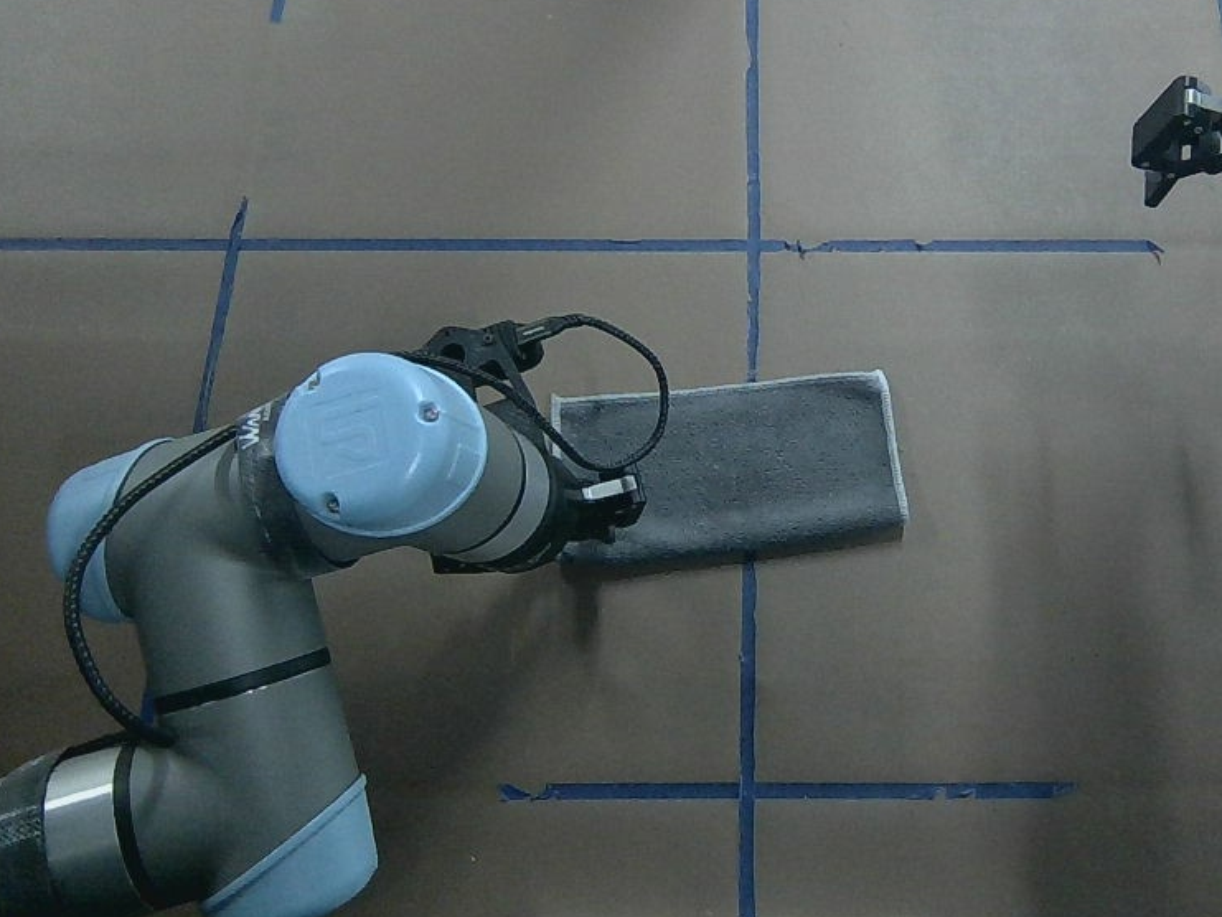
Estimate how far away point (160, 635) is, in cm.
49.6
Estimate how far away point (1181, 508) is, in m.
0.826
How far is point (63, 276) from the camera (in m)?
0.887
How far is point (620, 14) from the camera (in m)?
0.975
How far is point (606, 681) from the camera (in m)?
0.782
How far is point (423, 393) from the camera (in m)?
0.481
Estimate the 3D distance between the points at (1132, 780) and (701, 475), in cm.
35.3
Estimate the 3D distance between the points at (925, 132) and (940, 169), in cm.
3.4
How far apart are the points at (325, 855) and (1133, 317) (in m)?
0.656
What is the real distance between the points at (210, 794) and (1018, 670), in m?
0.503
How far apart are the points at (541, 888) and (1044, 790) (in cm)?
33.1
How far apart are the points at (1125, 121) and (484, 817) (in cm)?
71.1
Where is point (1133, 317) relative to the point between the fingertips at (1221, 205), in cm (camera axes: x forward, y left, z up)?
14.9, 1.0, -6.3
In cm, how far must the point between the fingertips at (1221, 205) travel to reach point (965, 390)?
22.2
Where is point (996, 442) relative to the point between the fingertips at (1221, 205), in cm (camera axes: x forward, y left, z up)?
10.6, 12.3, -15.6
